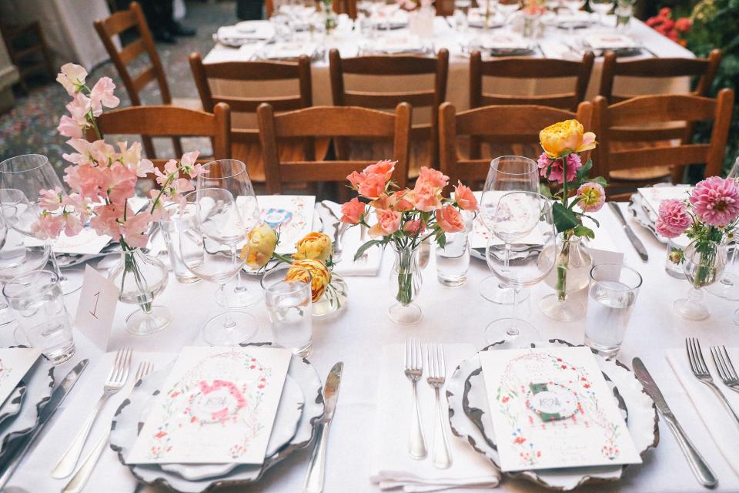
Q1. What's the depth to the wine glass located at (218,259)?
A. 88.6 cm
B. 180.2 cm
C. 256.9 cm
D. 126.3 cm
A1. A

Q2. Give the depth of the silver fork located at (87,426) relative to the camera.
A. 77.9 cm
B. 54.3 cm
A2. A

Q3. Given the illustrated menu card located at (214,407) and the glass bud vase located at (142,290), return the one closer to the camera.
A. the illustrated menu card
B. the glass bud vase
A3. A

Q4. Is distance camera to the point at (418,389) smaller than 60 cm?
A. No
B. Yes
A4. A

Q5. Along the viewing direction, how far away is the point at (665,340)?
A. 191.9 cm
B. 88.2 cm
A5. B

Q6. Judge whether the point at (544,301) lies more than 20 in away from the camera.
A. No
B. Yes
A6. B

